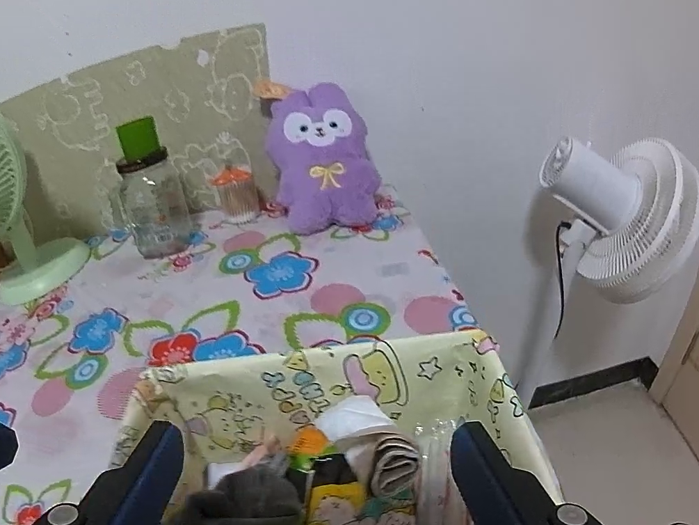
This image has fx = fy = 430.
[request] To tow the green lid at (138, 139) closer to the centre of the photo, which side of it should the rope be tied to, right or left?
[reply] right
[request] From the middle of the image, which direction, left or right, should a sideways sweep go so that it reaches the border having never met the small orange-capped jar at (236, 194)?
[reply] right
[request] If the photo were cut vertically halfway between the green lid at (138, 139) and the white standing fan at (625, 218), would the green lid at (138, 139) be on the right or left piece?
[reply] left
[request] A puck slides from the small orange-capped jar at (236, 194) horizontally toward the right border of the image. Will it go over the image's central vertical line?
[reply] yes
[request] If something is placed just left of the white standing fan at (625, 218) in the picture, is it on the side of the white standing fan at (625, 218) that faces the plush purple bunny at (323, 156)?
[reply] yes
